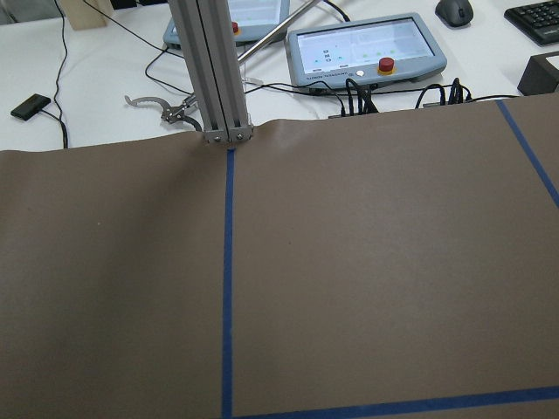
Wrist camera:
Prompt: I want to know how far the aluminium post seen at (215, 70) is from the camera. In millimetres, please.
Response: Roughly 500 millimetres from the viewpoint.

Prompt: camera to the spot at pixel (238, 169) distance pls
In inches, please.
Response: It's about 22.0 inches away.

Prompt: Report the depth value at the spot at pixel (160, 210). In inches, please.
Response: Its depth is about 20.8 inches.

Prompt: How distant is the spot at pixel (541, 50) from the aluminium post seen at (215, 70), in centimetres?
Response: The distance is about 72.6 centimetres.

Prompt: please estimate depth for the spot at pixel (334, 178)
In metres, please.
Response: The depth is 0.535 metres.

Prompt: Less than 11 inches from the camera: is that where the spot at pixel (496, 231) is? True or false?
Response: False.

